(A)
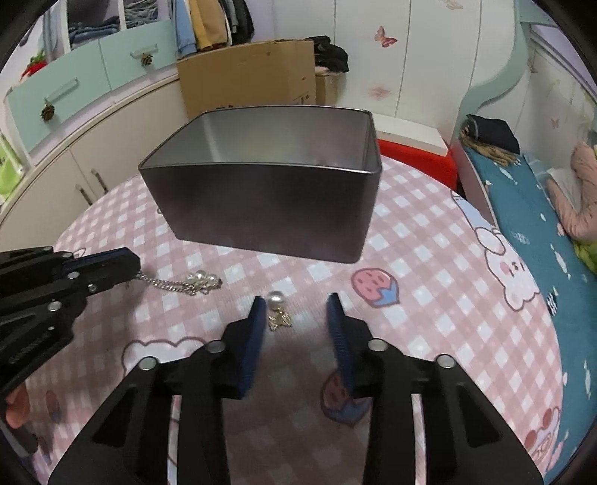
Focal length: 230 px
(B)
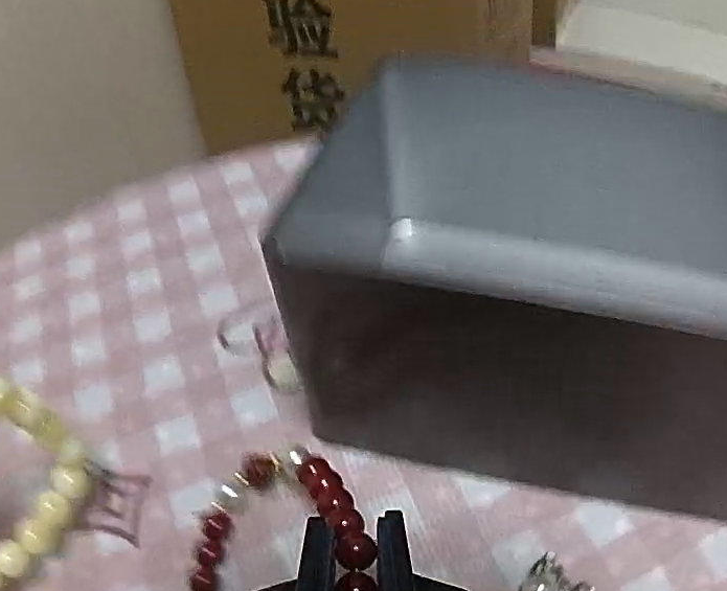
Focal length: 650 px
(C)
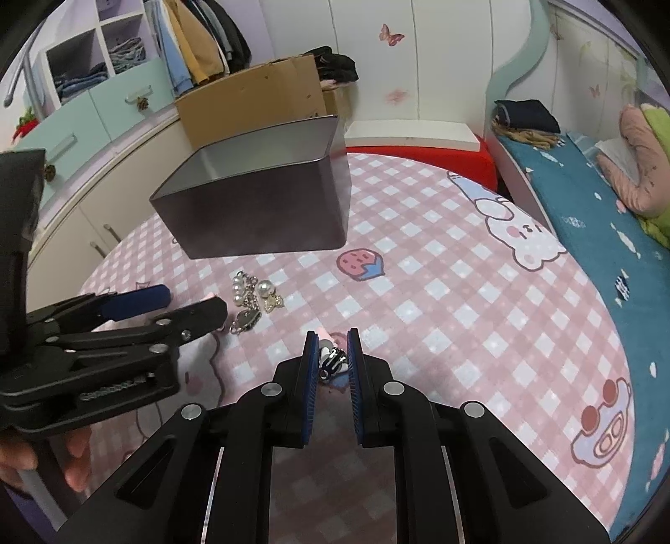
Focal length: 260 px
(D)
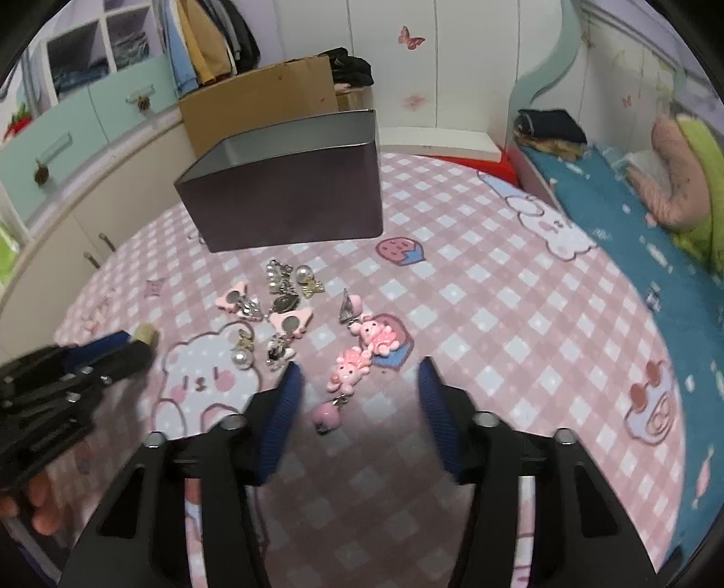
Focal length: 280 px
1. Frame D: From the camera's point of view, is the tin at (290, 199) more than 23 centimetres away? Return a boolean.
False
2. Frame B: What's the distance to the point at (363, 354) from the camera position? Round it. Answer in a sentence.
That's 14 centimetres.
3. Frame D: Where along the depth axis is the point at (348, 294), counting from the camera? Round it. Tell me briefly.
Estimated at 15 centimetres.
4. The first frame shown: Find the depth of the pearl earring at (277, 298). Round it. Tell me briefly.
Around 13 centimetres.
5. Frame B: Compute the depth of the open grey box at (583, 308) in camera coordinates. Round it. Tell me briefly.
About 11 centimetres from the camera.
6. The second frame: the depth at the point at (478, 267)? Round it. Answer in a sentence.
It's 22 centimetres away.
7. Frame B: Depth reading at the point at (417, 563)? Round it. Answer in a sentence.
I'd say 15 centimetres.
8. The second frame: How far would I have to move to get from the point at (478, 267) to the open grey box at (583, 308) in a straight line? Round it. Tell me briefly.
About 11 centimetres, straight-line.
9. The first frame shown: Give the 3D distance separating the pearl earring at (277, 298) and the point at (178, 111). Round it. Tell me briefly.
approx 95 centimetres
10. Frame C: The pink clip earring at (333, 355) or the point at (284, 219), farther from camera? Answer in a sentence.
The point at (284, 219) lies farther out.
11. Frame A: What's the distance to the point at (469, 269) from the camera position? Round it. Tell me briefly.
Looks like 14 centimetres.
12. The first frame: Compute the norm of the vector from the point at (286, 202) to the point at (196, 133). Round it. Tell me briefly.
Around 12 centimetres, point to point.
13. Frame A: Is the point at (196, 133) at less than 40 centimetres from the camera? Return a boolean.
True
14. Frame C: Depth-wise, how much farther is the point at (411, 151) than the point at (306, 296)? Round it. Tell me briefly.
Around 85 centimetres, I think.
